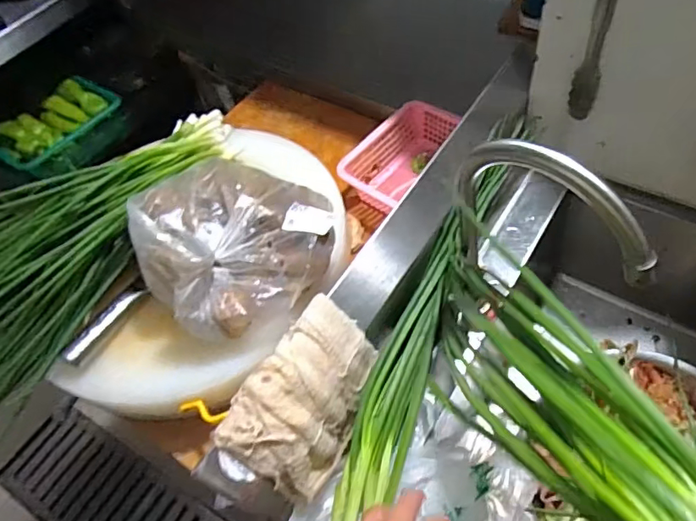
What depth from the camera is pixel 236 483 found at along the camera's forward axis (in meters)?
0.432

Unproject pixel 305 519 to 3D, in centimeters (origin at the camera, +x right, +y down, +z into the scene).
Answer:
(-3.3, 22.2, 47.5)

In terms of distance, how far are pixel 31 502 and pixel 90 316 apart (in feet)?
3.233

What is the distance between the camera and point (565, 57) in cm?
55.2

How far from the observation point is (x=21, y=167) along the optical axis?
3.644ft

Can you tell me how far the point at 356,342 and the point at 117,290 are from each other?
1.064 feet

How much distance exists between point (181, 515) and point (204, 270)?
0.997 m

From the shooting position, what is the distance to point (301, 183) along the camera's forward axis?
27.63 inches

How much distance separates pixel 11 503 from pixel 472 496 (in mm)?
1287

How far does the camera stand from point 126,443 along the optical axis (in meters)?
1.426

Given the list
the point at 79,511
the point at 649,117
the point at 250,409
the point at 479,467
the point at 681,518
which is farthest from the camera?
the point at 79,511

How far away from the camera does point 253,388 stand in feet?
1.431

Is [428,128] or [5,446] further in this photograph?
[5,446]

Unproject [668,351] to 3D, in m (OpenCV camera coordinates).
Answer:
(0.459, 0.131, 0.712)

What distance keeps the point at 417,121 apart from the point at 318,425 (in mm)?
520

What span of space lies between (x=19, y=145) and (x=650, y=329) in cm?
116.0

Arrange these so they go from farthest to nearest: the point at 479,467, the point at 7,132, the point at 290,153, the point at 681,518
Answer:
the point at 7,132, the point at 290,153, the point at 479,467, the point at 681,518

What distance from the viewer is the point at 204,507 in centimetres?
134.1

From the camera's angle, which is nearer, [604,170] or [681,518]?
[681,518]

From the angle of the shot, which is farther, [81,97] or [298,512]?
[81,97]

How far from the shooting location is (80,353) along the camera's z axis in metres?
0.620

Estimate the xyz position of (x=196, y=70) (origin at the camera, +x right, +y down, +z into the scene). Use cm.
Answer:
(-31.4, -40.7, 119.4)

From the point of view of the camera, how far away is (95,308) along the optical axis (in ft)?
2.111
